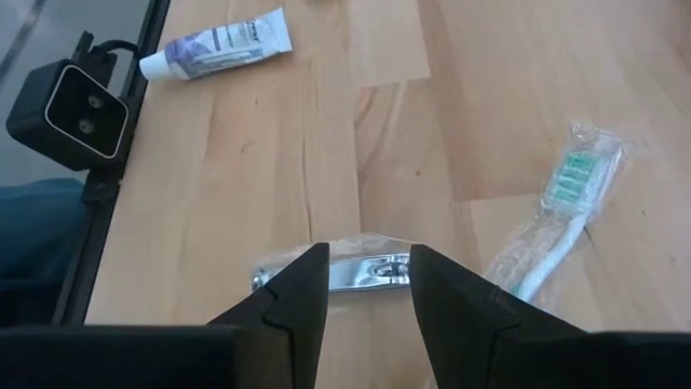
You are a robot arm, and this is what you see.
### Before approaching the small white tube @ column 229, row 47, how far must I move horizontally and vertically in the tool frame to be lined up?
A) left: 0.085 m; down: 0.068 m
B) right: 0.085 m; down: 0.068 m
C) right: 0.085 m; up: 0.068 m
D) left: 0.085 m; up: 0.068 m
D

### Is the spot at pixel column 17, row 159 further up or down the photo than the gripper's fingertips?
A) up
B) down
A

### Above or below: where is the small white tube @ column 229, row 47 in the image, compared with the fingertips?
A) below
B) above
B

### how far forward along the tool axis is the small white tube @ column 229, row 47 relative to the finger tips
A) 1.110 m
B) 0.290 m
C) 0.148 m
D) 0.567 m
C

